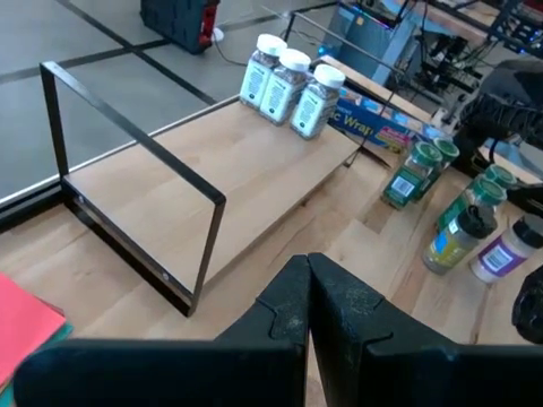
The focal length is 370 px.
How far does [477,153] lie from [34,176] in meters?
1.50

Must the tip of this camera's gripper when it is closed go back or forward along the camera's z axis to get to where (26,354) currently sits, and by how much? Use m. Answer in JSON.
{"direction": "forward", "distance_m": 0.185}

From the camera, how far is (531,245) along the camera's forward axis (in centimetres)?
48.8

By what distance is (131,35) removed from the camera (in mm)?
2393

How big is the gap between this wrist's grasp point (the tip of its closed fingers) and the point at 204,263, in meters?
0.21

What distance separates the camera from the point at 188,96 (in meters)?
2.10

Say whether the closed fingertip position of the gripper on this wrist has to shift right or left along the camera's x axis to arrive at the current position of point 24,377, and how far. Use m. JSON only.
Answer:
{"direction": "left", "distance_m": 0.034}

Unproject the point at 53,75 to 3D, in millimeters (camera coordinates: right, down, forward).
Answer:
(-182, -107, 304)

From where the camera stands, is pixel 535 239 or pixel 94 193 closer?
pixel 94 193

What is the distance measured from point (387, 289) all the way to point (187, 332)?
10.37 inches

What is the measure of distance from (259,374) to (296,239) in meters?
0.46

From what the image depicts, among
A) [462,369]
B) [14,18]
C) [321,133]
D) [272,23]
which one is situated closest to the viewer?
[462,369]

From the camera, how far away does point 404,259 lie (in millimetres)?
528

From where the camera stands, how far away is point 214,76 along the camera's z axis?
7.692 feet

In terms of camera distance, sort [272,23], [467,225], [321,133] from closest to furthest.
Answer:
[467,225] < [321,133] < [272,23]

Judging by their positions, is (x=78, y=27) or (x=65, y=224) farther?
(x=78, y=27)

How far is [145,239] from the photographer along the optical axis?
0.37m

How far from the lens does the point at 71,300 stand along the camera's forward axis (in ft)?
1.16

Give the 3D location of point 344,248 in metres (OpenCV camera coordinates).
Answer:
(0.101, 0.062, 0.509)

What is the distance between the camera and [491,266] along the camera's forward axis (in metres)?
0.53

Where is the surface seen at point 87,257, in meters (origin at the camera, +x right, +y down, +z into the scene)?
(-0.196, 0.057, 0.388)

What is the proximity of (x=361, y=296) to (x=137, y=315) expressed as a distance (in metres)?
0.34

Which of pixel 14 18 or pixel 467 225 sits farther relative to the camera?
pixel 14 18

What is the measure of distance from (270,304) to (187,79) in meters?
2.33

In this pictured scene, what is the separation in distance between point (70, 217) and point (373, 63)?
2.44 m

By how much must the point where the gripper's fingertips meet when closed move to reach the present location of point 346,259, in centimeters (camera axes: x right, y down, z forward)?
(9.2, 5.6, 38.5)

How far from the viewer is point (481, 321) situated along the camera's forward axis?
1.600ft
